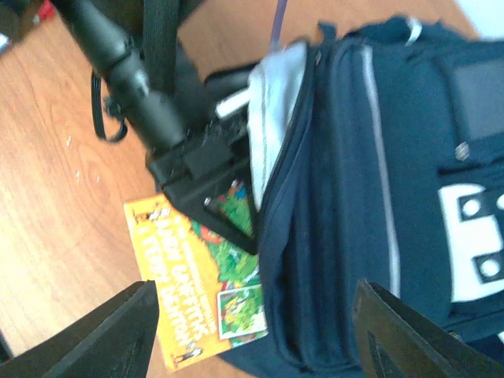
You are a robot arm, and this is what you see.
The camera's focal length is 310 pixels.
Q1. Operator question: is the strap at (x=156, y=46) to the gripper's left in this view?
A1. Yes

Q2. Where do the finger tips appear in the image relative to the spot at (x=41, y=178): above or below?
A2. The finger tips appear below the spot at (x=41, y=178) in the image.

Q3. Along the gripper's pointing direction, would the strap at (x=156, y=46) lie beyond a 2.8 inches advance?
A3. Yes

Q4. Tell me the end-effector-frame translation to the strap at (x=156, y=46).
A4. It's 53 millimetres to the left, 69 millimetres up and 103 millimetres forward.

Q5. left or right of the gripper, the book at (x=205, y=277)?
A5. Left, judging by the image.

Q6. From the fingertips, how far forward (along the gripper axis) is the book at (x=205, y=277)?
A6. 102 millimetres or so.

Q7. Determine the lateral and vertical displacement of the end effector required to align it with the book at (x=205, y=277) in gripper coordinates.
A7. To line the gripper up with the book at (x=205, y=277) in its own frame, it should move 37 millimetres to the left and 84 millimetres down.

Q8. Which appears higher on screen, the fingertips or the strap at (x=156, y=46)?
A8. The strap at (x=156, y=46) is higher in the image.

